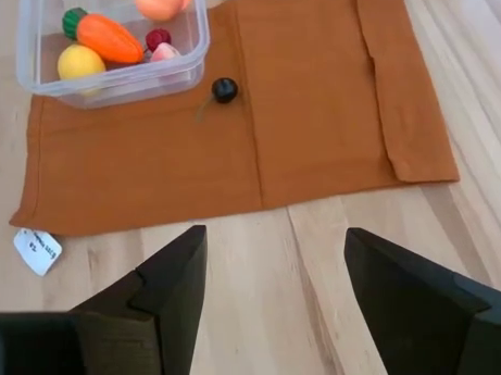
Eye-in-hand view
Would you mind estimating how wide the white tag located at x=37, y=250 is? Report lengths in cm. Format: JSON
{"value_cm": 3.4}
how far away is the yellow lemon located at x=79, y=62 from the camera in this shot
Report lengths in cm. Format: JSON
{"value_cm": 32.5}
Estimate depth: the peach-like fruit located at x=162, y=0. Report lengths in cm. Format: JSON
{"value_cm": 35.1}
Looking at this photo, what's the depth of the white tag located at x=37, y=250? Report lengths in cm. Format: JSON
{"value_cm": 31.4}
